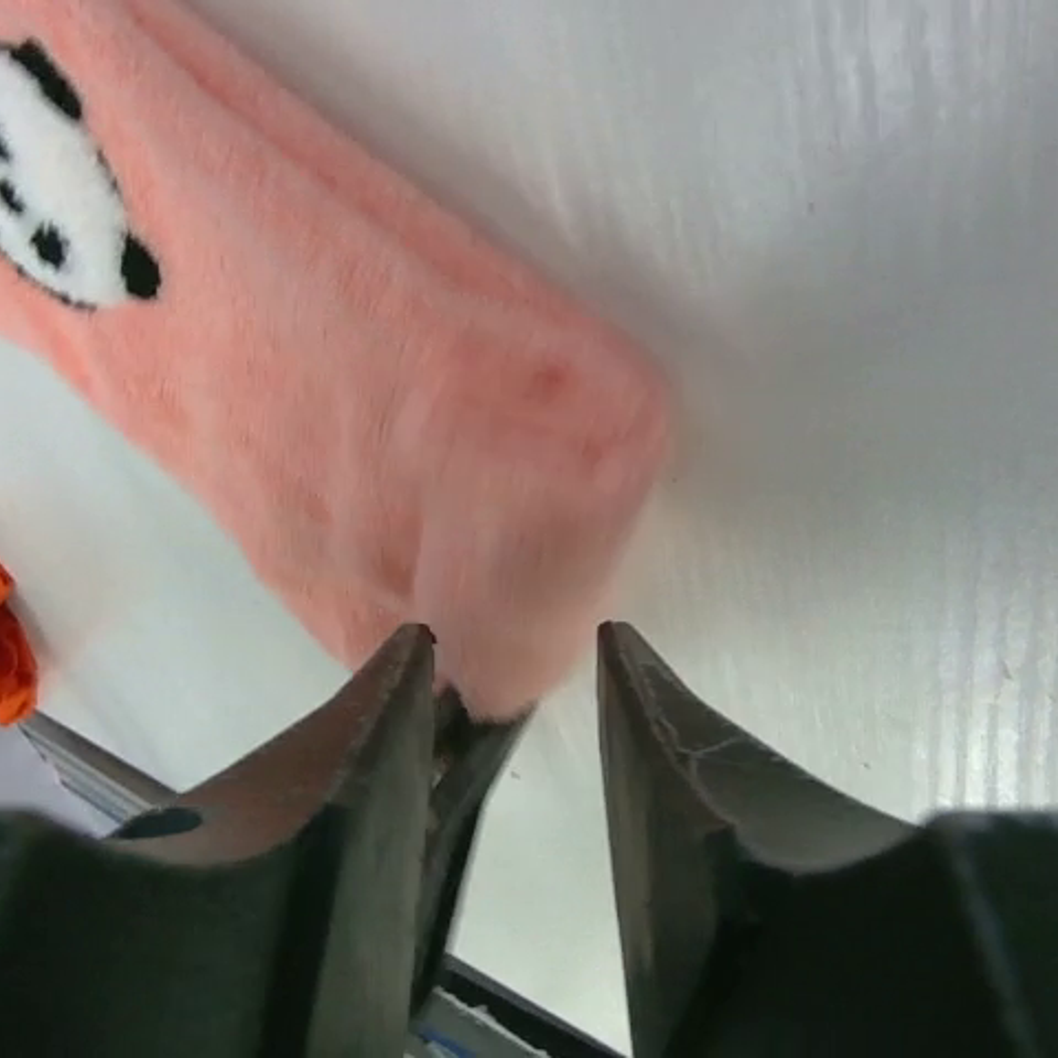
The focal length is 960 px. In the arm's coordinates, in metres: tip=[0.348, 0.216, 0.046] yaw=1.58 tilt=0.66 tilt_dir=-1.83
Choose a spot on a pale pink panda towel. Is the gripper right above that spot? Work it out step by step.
Pale pink panda towel: pixel (395, 408)
Spot straight below the gripper: (602, 553)
Offset right in the picture ≈ -0.043 m
Offset up in the picture ≈ 0.014 m
Picture right, in the arm's axes = (cos(yaw), sin(yaw)) = (cos(1.58), sin(1.58)) = (-0.009, 1.000)
Picture up, in the arm's axes = (-sin(yaw), cos(yaw)) = (-1.000, -0.009)
Move = offset right × picture right + offset up × picture up = -0.043 × (-0.009, 1.000) + 0.014 × (-1.000, -0.009) = (-0.014, -0.043) m
New position = tip + move = (0.348, 0.216) + (-0.014, -0.043) = (0.334, 0.173) m
Length of the move = √((-0.014)² + (-0.043)²) = 0.045 m
Lined up (within 0.02 m)? 0.045 ≥ 0.02, so no
